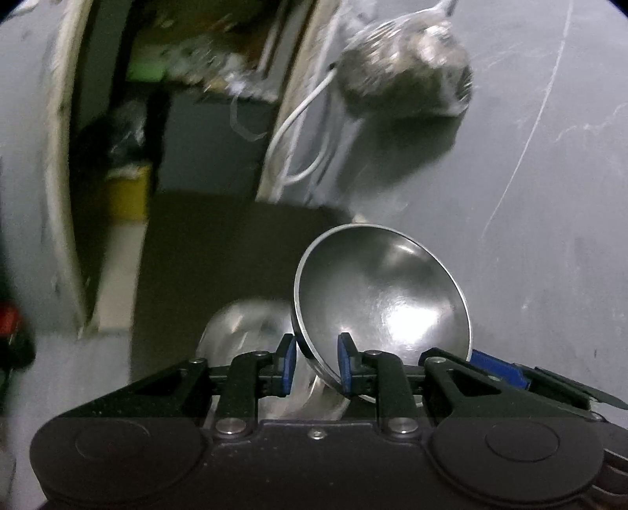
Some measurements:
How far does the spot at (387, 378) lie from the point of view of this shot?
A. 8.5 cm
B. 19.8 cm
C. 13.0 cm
A.
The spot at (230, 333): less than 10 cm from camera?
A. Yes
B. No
B.
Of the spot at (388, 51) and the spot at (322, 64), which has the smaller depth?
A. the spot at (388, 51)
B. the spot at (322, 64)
A.
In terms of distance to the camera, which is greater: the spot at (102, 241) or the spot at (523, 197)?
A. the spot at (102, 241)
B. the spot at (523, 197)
A.
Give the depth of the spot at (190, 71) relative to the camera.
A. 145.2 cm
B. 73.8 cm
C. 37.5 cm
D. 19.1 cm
A.
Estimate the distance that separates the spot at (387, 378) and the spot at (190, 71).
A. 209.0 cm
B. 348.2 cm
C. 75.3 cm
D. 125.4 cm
A.
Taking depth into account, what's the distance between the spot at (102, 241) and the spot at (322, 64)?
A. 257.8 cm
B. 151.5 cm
B.
